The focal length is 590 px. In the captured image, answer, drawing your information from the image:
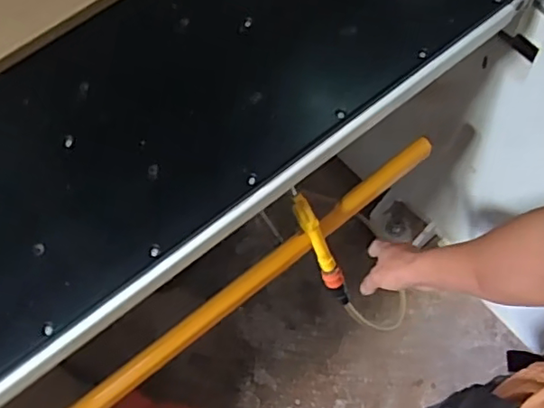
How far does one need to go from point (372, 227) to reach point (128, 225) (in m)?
1.034

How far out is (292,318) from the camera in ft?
5.183

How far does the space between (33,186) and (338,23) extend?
1.290 feet

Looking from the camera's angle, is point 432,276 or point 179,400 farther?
point 179,400

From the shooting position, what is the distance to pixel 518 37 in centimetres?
81.7

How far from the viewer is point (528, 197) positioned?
98.1cm

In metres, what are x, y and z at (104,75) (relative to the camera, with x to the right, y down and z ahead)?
(-0.192, -0.147, 0.713)

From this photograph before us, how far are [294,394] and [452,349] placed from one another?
425 mm

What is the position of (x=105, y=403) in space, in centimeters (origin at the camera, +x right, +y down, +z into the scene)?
(-22.0, 26.4, 78.5)

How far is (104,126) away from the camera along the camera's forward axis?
2.252 ft

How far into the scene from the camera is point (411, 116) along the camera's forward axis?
1.037 metres

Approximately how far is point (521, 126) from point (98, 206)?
2.135 ft

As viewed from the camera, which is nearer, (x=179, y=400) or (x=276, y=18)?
(x=276, y=18)

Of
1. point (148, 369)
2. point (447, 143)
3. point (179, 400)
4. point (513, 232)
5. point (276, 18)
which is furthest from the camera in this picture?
point (179, 400)

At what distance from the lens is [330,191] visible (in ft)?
4.603

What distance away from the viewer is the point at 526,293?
55.6cm

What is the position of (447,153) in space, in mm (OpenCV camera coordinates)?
(346, -98, 1143)

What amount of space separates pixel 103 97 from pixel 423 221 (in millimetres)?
1001

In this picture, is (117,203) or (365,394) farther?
(365,394)

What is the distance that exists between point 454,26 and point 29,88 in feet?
1.624

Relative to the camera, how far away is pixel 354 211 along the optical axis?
2.802 ft

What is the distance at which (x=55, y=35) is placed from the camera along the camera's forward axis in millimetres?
734

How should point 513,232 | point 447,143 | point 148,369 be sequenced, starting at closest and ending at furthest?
point 513,232 → point 148,369 → point 447,143
